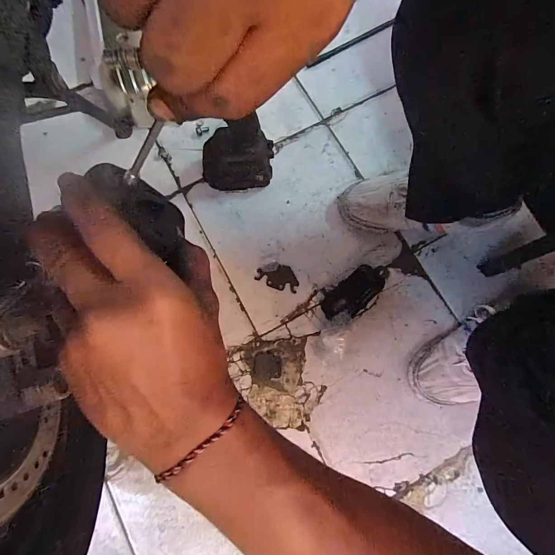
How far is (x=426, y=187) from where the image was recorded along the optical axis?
0.419 m

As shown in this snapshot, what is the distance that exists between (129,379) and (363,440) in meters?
0.452

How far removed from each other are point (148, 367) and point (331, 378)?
412 millimetres

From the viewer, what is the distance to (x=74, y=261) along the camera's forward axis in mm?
158

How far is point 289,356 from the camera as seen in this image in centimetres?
51.5

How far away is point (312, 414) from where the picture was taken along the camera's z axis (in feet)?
1.637

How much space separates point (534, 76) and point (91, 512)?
635mm

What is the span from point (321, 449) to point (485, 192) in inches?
16.89

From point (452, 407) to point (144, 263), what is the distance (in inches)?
20.51

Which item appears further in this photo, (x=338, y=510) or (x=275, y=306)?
(x=275, y=306)

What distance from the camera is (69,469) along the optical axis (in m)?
0.362

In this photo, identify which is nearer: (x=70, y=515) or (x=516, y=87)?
(x=516, y=87)

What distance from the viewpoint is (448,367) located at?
1.560 feet

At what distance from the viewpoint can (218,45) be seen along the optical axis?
0.098 m

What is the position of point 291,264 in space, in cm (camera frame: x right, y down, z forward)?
(2.5, -2.3, 54.9)

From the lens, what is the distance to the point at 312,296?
1.766 ft

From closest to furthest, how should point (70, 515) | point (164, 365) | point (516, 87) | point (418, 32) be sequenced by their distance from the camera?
point (164, 365)
point (418, 32)
point (516, 87)
point (70, 515)

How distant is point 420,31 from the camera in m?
0.260

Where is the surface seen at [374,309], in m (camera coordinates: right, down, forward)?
(0.164, 0.054, 0.537)

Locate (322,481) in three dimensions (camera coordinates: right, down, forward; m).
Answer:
(0.025, 0.116, 0.181)

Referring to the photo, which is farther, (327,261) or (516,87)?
(327,261)

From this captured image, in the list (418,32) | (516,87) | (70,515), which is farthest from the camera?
(70,515)

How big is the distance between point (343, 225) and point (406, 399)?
30.5 centimetres
